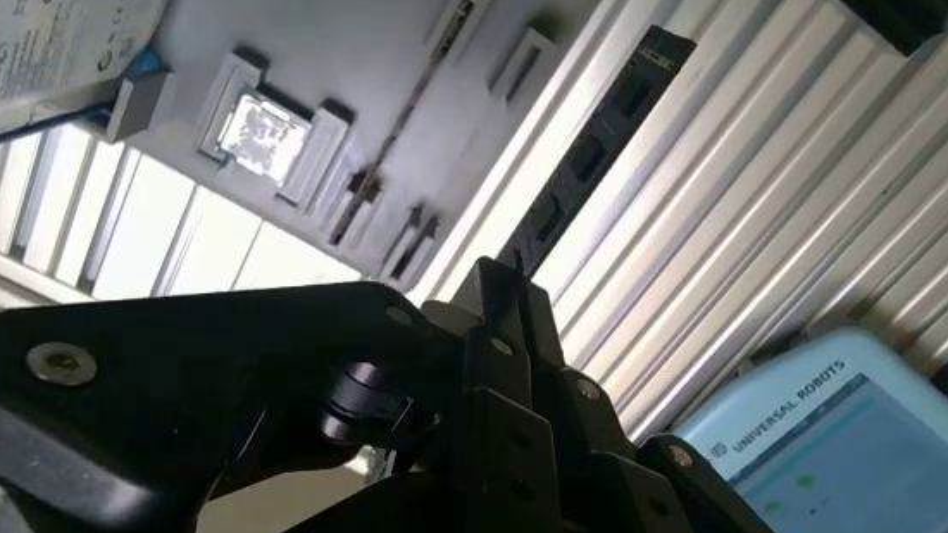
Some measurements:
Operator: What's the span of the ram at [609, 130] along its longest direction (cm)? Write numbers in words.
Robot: Six centimetres.
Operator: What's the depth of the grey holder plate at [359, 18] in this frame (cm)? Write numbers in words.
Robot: Thirty-two centimetres.
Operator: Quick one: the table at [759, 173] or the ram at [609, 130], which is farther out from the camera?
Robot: The table.
